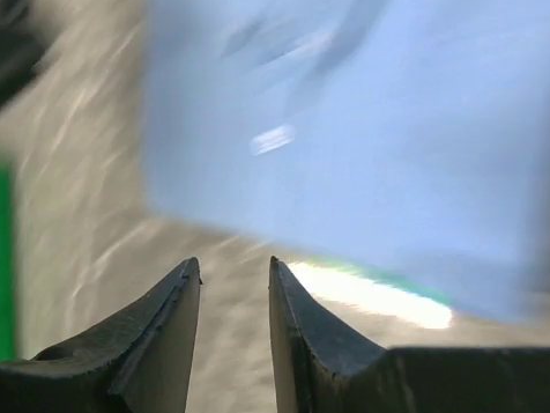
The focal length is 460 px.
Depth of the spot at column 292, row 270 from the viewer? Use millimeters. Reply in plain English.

Looking through the camera, the spot at column 292, row 270 is about 304 mm away.

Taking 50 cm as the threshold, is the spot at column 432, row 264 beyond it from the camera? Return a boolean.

false

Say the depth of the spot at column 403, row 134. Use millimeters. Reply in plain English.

The spot at column 403, row 134 sits 256 mm from the camera.

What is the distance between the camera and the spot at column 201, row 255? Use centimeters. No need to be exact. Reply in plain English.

Relative to the camera, the spot at column 201, row 255 sits at a depth of 35 cm.

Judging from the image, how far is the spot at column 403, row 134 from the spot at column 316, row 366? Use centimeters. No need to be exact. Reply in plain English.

The distance from the spot at column 403, row 134 to the spot at column 316, row 366 is 21 cm.

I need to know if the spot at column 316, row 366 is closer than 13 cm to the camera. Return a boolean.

true

